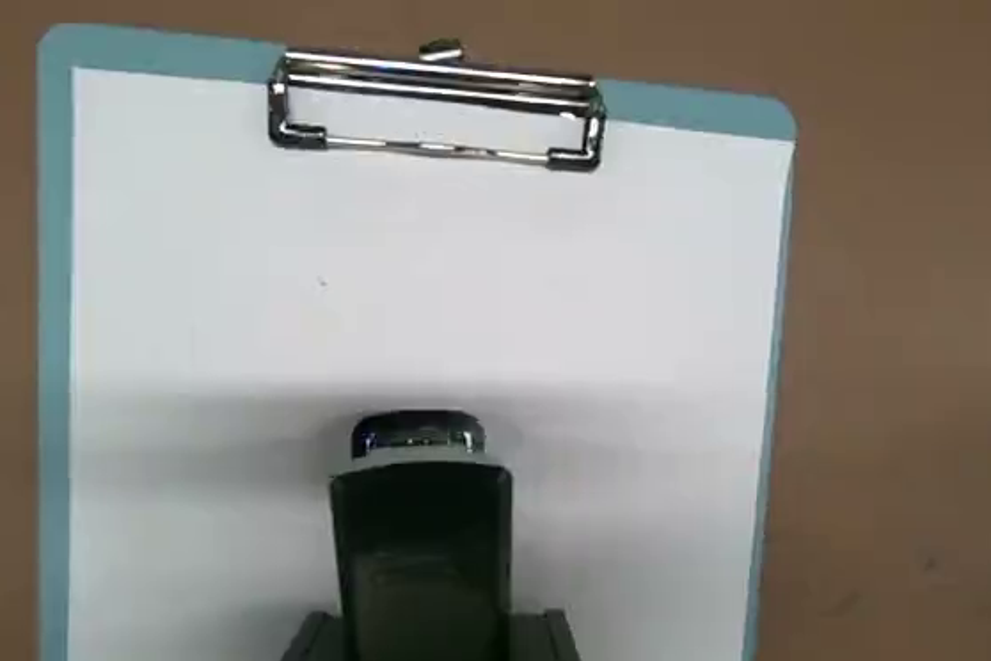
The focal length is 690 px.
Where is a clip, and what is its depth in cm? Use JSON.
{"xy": [436, 105], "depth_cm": 19.7}
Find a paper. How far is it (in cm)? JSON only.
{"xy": [192, 352], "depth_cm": 19.6}
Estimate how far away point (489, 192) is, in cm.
20.2
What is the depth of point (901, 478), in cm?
23.1
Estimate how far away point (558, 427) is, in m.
0.21
